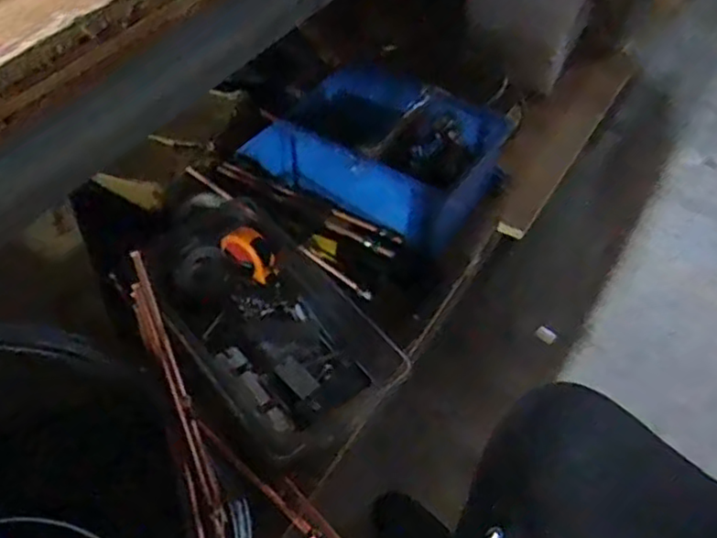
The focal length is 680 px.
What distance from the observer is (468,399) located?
105.0cm

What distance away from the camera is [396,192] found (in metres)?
0.89

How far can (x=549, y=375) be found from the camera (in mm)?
1115

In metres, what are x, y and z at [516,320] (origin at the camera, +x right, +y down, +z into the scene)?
(0.261, 0.085, 1.113)

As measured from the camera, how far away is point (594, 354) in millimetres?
1150

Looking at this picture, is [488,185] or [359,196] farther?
[488,185]

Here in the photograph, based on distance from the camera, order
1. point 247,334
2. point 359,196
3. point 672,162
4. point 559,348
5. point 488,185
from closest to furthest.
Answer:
point 247,334, point 359,196, point 488,185, point 559,348, point 672,162

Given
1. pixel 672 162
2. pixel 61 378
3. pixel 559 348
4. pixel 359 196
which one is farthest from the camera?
pixel 672 162

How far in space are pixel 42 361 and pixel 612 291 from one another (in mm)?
965

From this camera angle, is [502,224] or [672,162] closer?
[502,224]

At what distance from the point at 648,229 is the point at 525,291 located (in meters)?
0.45

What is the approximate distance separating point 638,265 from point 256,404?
0.90 meters

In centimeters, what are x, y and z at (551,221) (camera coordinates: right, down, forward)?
(34.8, -8.6, 121.3)

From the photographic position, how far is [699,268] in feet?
4.55

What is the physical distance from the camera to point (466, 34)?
1267mm

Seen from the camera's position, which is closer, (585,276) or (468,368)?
(468,368)

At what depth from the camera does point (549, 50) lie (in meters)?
1.20

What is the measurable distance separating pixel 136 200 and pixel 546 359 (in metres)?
0.69

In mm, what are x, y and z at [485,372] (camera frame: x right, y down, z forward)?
(200, 163, 1059)

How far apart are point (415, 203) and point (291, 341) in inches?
9.79

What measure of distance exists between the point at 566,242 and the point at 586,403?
76.8 cm

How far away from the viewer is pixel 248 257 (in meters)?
0.82

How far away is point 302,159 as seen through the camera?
93.4 cm
